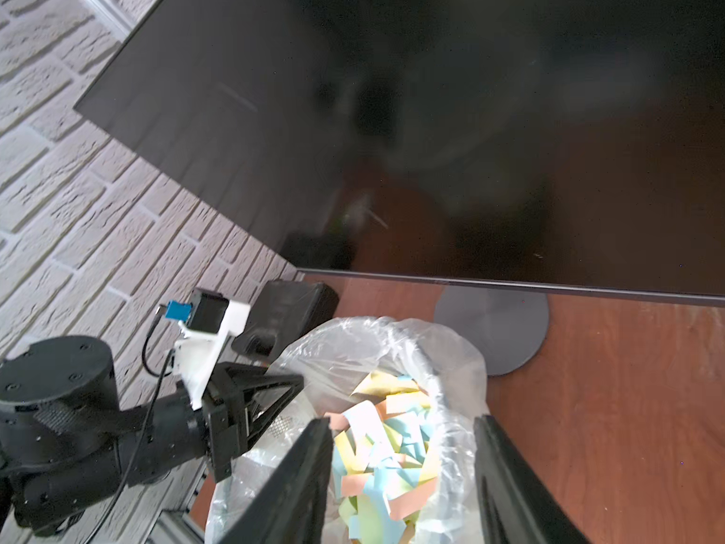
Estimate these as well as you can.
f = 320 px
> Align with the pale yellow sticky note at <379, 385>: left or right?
left
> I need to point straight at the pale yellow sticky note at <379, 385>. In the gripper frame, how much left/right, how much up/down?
1.3 inches to the left / 8.5 inches down
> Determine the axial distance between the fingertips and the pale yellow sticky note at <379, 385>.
8.6 inches
